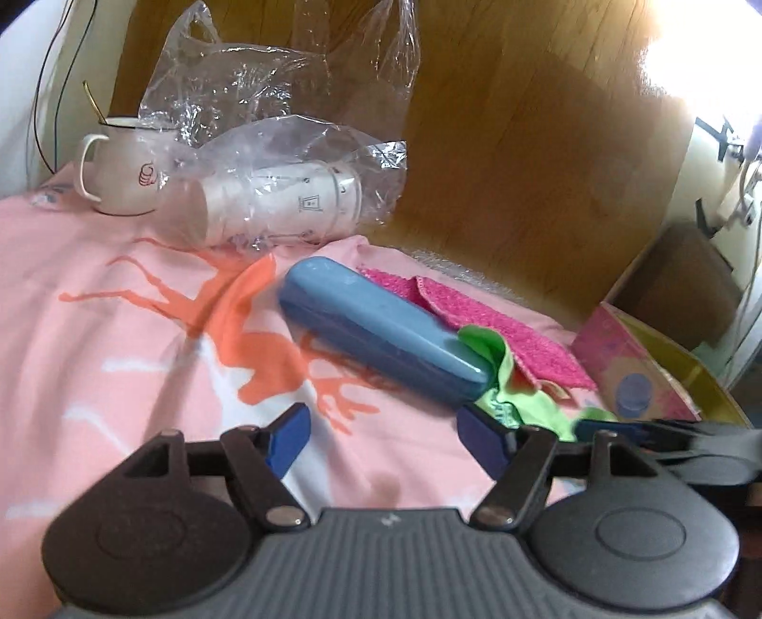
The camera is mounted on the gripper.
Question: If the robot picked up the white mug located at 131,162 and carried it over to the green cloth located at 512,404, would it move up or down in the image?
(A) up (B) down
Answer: B

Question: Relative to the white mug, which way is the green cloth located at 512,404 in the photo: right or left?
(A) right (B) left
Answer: A

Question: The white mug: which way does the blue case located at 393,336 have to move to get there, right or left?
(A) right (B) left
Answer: B

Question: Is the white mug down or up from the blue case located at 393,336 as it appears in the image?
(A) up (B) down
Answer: A

